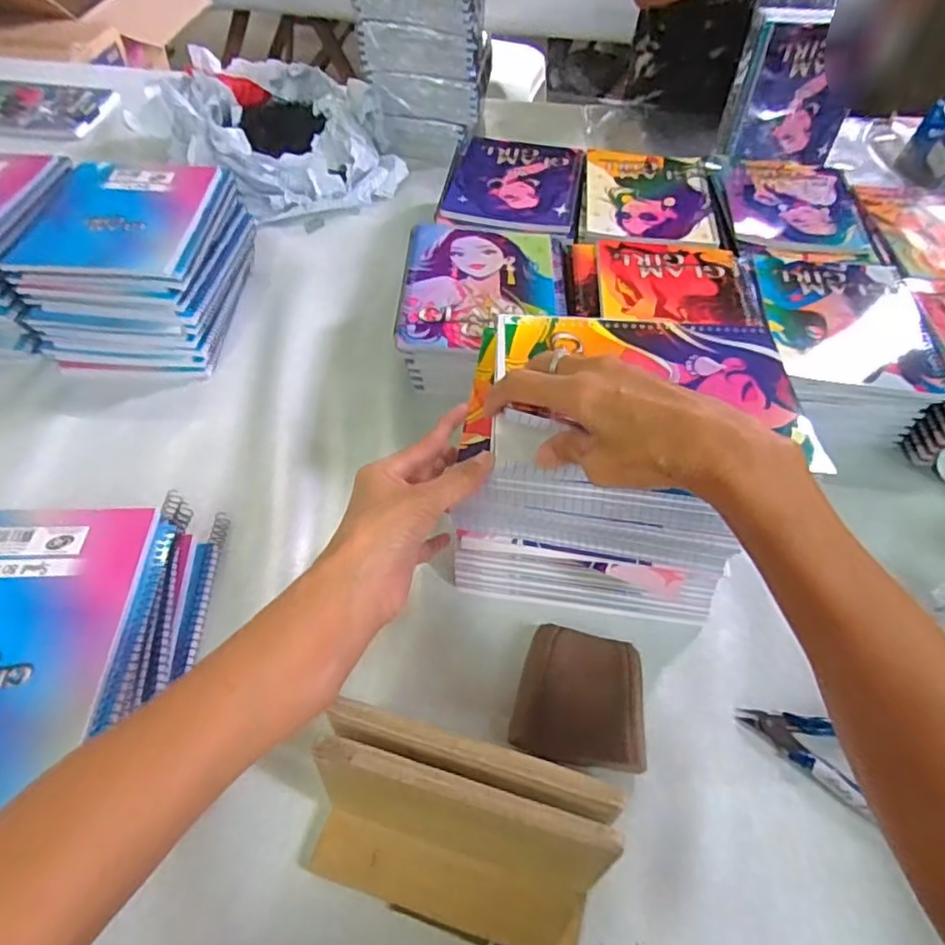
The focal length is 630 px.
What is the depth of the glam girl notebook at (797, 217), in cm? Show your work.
Edge pixels: (720, 171), (876, 261)
Actual span ≈ 21.5 cm
Apparent span = √((876 - 720)² + (261 - 171)²) = 180 px
Depth = focal length · actual span / apparent span = 630 · 21.5 / 180 = 75.2 cm
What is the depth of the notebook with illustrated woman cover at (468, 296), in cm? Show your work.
Edge pixels: (399, 301), (562, 301)
Actual span ≈ 16.2 cm
Apparent span = 562 - 399 = 163 px
Depth = focal length · actual span / apparent span = 630 · 16.2 / 163 = 62.6 cm
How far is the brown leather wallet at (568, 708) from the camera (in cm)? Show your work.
Edge pixels: (572, 629), (572, 767)
Actual span ≈ 9.6 cm
Apparent span = 767 - 629 = 138 px
Depth = focal length · actual span / apparent span = 630 · 9.6 / 138 = 43.8 cm
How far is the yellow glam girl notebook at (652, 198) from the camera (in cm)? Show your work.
Edge pixels: (585, 194), (712, 202)
Actual span ≈ 15.3 cm
Apparent span = √((712 - 585)² + (202 - 194)²) = 127 px
Depth = focal length · actual span / apparent span = 630 · 15.3 / 127 = 75.9 cm
